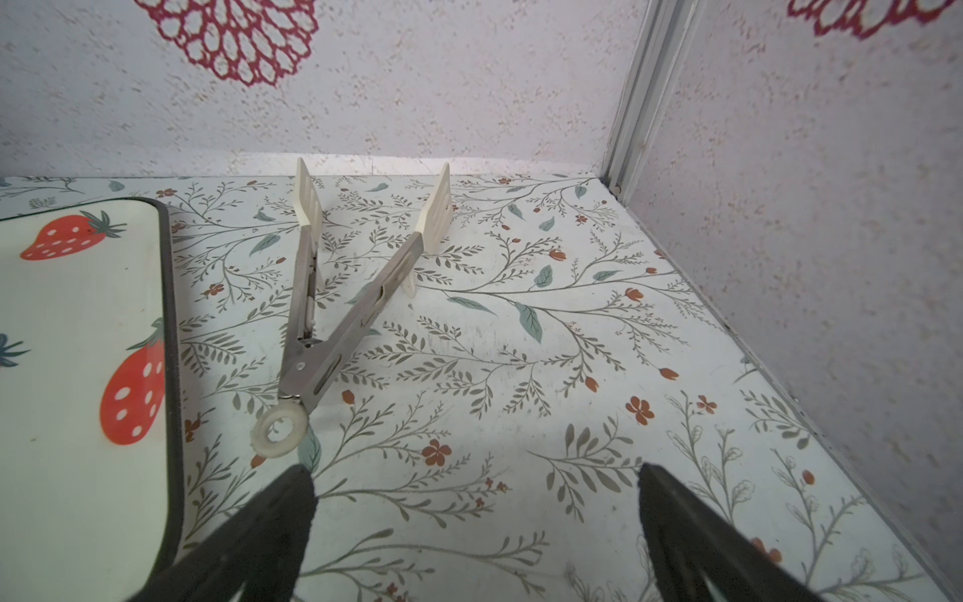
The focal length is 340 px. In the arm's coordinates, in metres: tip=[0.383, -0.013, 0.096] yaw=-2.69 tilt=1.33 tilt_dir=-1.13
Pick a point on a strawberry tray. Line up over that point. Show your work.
Strawberry tray: pixel (92, 469)
Going straight down, the gripper lands at: (467, 568)
Error right in the image ≈ -0.186 m
Error up in the image ≈ 0.037 m
Image right, in the arm's axes = (cos(yaw), sin(yaw)) = (cos(-2.69), sin(-2.69)) = (-0.900, -0.436)
Image up, in the arm's axes = (-sin(yaw), cos(yaw)) = (0.436, -0.900)
Move = error right * image right + error up * image up = -0.186 * (-0.900, -0.436) + 0.037 * (0.436, -0.900) = (0.184, 0.048) m
Target = tip + move = (0.383, -0.013) + (0.184, 0.048) = (0.567, 0.035) m
Distance to move = sqrt(0.184^2 + 0.048^2) = 0.190 m
Lined up to begin with (within 0.02 m)? 0.190 >= 0.02, so no
